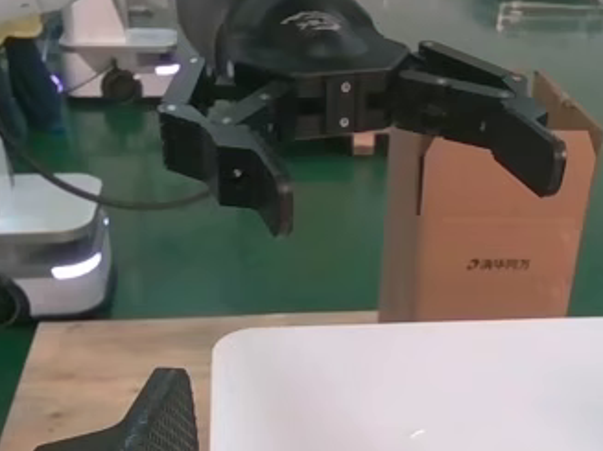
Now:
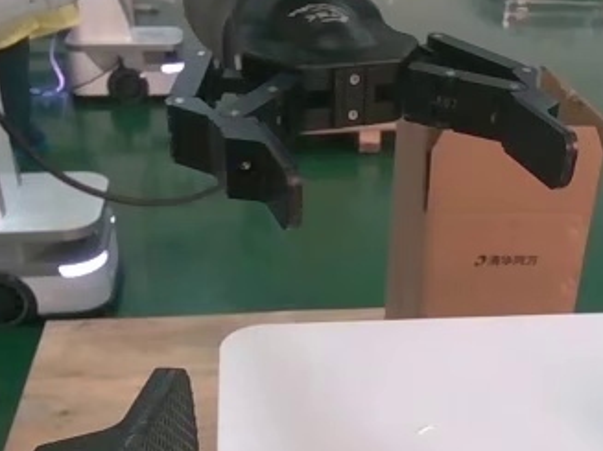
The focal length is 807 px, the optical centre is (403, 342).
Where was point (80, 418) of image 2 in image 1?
[72, 420]
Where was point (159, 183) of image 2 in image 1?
[152, 186]
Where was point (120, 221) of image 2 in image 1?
[113, 224]
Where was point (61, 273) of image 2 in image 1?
[54, 275]
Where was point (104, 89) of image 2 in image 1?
[97, 90]
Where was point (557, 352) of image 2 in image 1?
[549, 356]
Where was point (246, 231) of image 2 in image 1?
[239, 233]
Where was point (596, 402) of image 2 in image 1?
[587, 406]
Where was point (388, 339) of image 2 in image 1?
[381, 343]
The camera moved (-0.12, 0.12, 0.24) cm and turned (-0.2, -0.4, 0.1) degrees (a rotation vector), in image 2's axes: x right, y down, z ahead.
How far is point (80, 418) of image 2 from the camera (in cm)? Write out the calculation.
Match in image 1: (72, 420)
Lens distortion: small
Corrected for the turn = (72, 420) rotated by (0.2, 0.4, -0.1) degrees = (79, 418)
Disparity in x = 79 - 80 = -1 px, too small to triangulate
Depth ≈ 163.8 cm
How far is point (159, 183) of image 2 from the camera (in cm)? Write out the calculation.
Match in image 1: (152, 186)
Lens distortion: small
Corrected for the turn = (152, 186) rotated by (0.2, 0.4, -0.1) degrees = (158, 184)
Disparity in x = 158 - 159 = -1 px, too small to triangulate
Depth ≈ 301.1 cm
